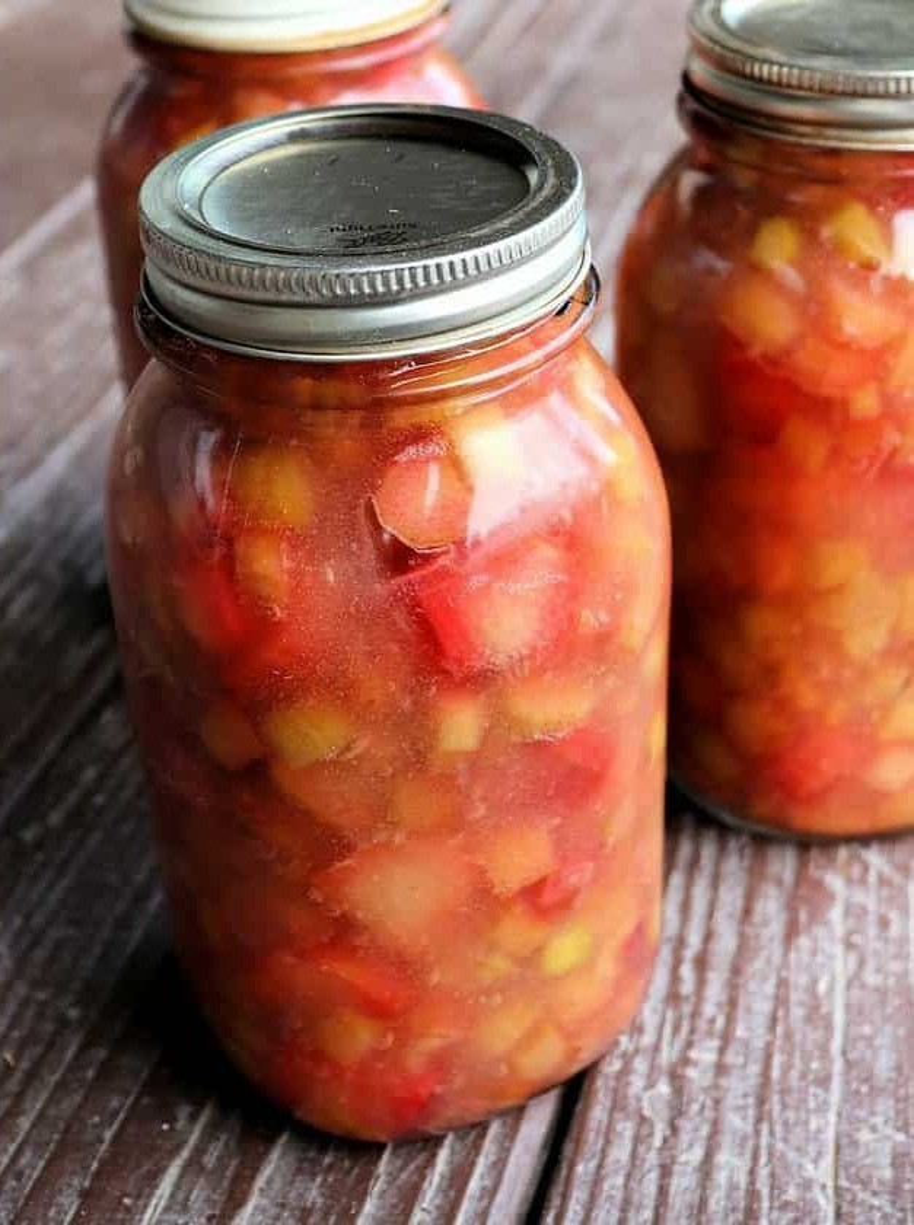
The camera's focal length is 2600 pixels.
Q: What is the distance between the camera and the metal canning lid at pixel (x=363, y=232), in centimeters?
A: 43.2 cm
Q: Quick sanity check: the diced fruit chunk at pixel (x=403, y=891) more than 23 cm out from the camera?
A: yes
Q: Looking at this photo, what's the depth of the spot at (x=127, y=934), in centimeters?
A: 52.9 cm
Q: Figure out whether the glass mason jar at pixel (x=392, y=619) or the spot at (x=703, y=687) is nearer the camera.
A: the glass mason jar at pixel (x=392, y=619)
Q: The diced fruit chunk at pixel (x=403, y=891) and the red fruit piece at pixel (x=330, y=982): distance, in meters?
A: 0.024 m
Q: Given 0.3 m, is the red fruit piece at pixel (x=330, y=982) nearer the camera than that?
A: no
